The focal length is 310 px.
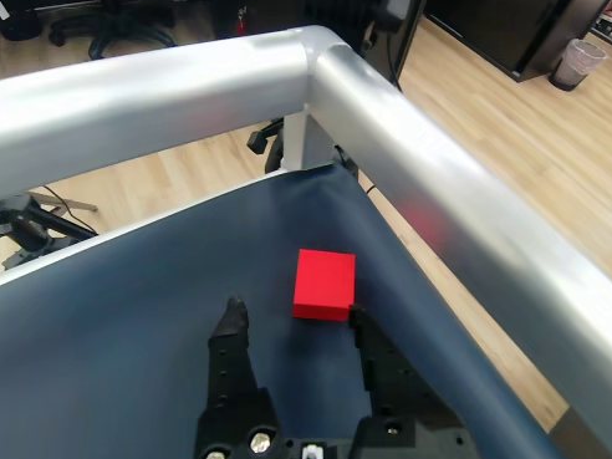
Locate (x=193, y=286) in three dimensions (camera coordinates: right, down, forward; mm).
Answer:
(-61, 32, 172)

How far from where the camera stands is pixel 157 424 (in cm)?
13.5

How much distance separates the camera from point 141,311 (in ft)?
0.530

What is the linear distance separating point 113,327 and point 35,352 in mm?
32

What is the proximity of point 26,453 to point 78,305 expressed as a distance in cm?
6.2

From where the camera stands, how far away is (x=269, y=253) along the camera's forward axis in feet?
0.622

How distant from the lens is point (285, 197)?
0.707ft

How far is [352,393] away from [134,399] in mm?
100

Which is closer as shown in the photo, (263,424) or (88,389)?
(263,424)

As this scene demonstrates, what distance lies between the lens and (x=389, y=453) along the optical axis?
0.068 metres

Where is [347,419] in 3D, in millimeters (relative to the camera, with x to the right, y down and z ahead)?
(20, 91, 142)

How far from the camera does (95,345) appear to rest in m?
0.151

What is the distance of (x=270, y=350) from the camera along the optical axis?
0.157m

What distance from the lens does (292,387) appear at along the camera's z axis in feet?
0.487

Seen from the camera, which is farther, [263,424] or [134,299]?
[134,299]

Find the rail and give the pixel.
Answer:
(462, 227)

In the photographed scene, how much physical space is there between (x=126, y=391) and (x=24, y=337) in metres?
0.056
